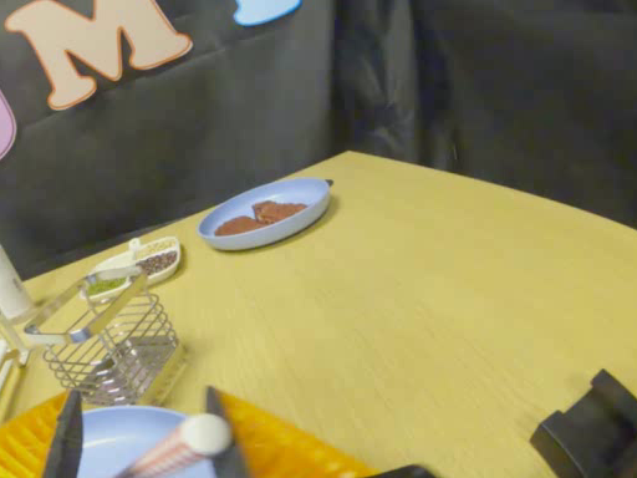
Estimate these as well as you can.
Find the distance between the spot at 35,174 and the camera.
I'd estimate 79.9 cm.
Of the spot at 362,255 and the spot at 408,11, which lies nearer to the camera?
Closer: the spot at 362,255
Find the depth of the spot at 361,380.
The camera is 27.4 cm from the spot at 361,380.
Report the depth value at the spot at 339,101.
About 88.7 cm.
Could you work out the distance between the spot at 101,372 and the spot at 361,380?
Straight line: 20.5 cm.
